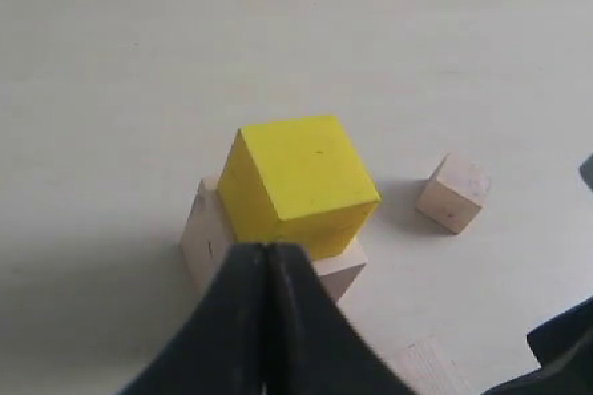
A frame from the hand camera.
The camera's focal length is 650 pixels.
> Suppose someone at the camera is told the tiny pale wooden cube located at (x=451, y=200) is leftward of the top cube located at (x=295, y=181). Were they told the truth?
no
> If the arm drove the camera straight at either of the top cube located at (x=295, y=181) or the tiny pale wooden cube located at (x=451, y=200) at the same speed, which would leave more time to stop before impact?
the tiny pale wooden cube
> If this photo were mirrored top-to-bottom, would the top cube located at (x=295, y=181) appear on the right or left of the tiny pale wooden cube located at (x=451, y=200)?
left
